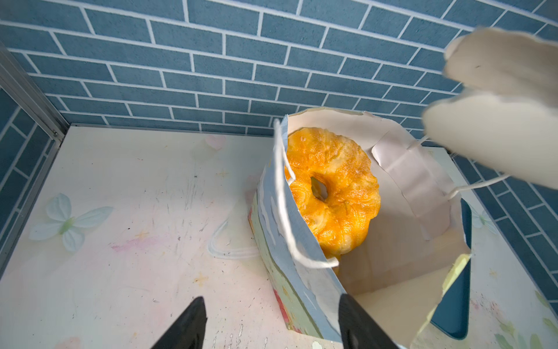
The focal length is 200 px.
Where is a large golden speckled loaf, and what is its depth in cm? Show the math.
Location: (326, 156)
Endpoints: (313, 128), (356, 246)
Apparent size = √((356 − 313)² + (246 − 128)²) = 126 px
Real size ≈ 12.6 cm
Depth = focal length × real size ÷ apparent size = 200 × 12.6 ÷ 126 = 20.0 cm
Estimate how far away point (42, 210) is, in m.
0.363
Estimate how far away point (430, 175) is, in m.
0.201
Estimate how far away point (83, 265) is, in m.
0.336
